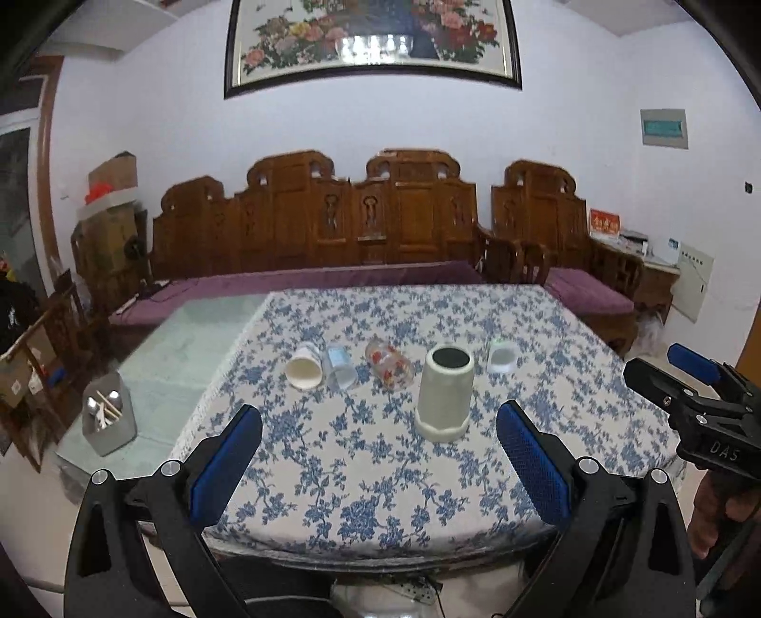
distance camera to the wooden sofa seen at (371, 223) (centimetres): 155.0
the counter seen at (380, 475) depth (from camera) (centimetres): 37.3
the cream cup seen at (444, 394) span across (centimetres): 7.6
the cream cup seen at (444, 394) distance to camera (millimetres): 382
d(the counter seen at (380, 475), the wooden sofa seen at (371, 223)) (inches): 55.4
